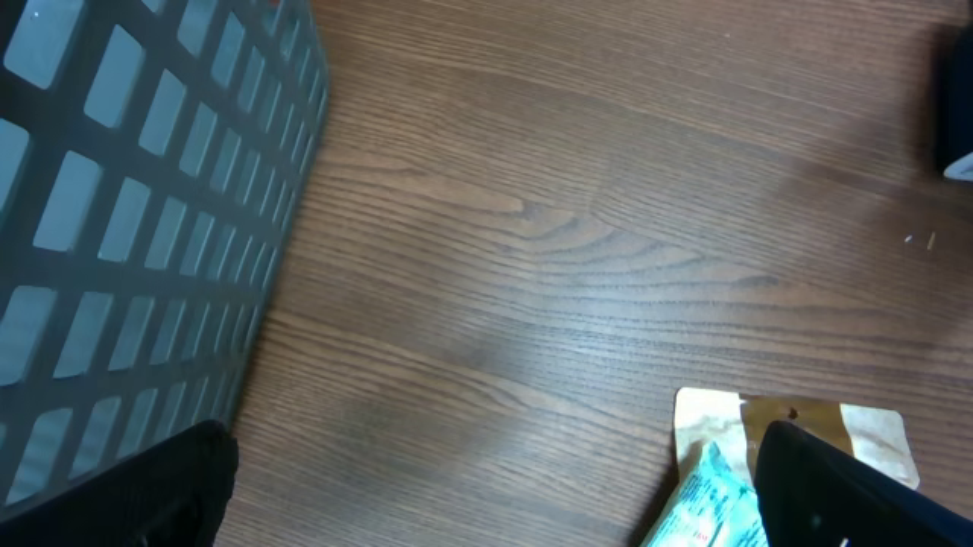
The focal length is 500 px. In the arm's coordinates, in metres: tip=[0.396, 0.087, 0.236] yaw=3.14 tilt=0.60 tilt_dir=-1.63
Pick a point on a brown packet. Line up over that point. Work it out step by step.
Brown packet: pixel (724, 417)
Going straight down, the gripper lands at: (473, 376)
Gap right in the image ≈ 0.173 m
Gap up in the image ≈ -0.028 m
Image right, in the arm's axes = (cos(yaw), sin(yaw)) = (cos(3.14), sin(3.14)) = (-1.000, 0.002)
Image up, in the arm's axes = (-sin(yaw), cos(yaw)) = (-0.002, -1.000)
Move = gap right · image right + gap up · image up = 0.173 · (-1.000, 0.002) + (-0.028) · (-0.002, -1.000) = (-0.173, 0.028) m
Target = tip + move = (0.396, 0.087) + (-0.173, 0.028) = (0.223, 0.115) m
Distance to move = √((-0.173)² + 0.028²) = 0.175 m
Already lined up (within 0.02 m)? 0.175 ≥ 0.02, so no
